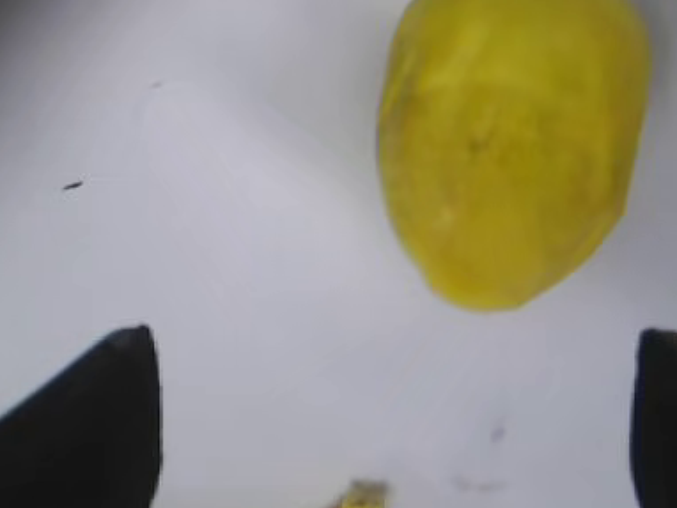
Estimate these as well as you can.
side-to-side offset of the lemon at 514,89 from fingertips
Give it in metres. Roughly is fine. Reply in plain English.
Answer:
Maybe 0.02 m right.
What depth does the camera see the lemon at 514,89 at? Give it in metres. Roughly is fine. Reply in plain English.
Answer:
It's about 0.15 m away.
Robot, how far up or down in your own frame do you need to shift to line up with the lemon at 514,89? Give it in metres. Roughly is fine. Reply in plain English.
Answer:
Nudge it 0.03 m up.
